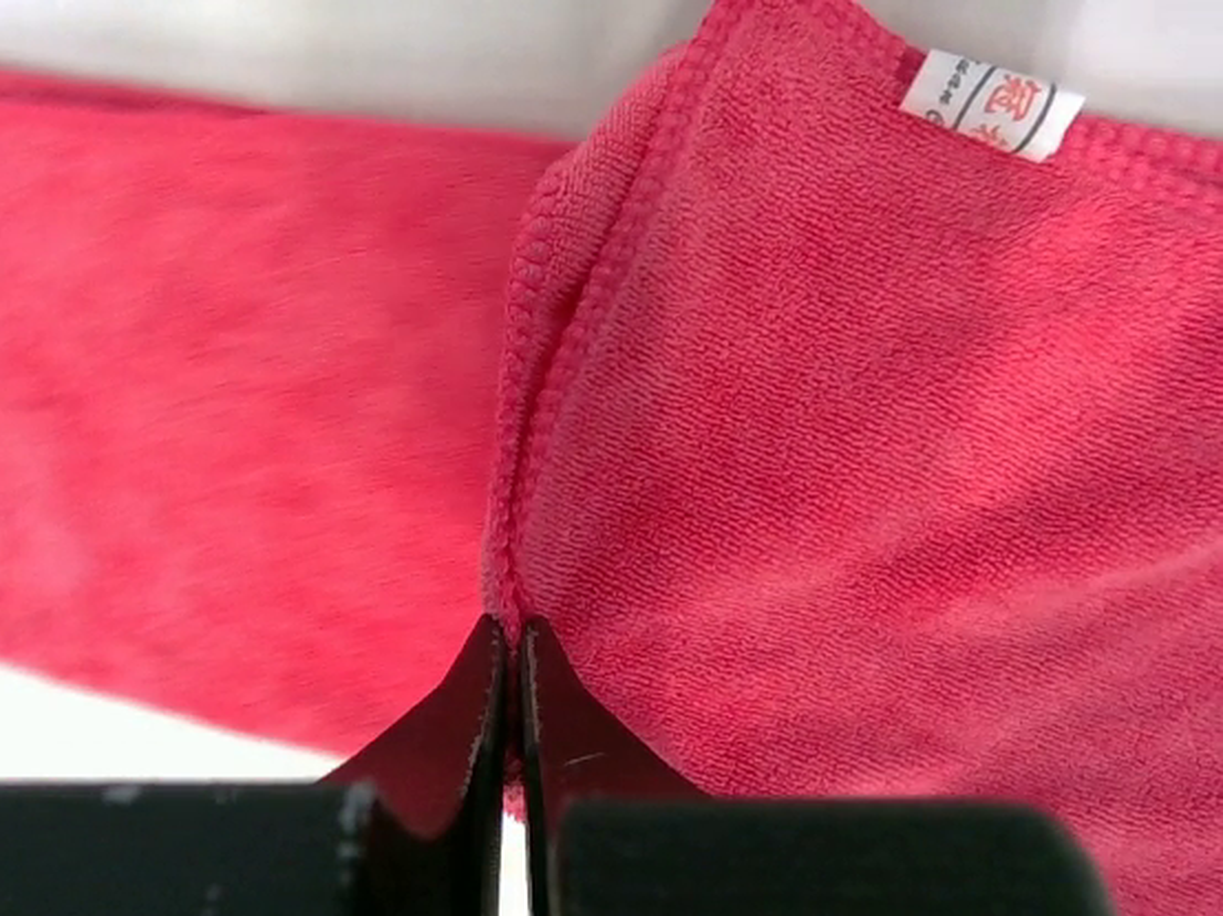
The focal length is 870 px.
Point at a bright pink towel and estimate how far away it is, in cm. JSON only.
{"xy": [155, 354], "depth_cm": 20.5}
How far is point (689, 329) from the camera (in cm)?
17.0
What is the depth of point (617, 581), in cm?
18.0
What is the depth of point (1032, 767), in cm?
18.0
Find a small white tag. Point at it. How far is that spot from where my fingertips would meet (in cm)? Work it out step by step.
Where the fingertips would meet: pixel (512, 624), depth ~ 14.9 cm
Small white tag: pixel (998, 109), depth ~ 15.0 cm
Forward = object depth - fingertip depth = 15.0 - 14.9 = 0.1 cm
Right of the fingertips ~ 8.5 cm
Down from the fingertips ~ -9.0 cm
Distance = sqrt(forward**2 + right**2 + down**2) = sqrt(0.1**2 + 8.5**2 + (-9.0)**2) = 12.4 cm
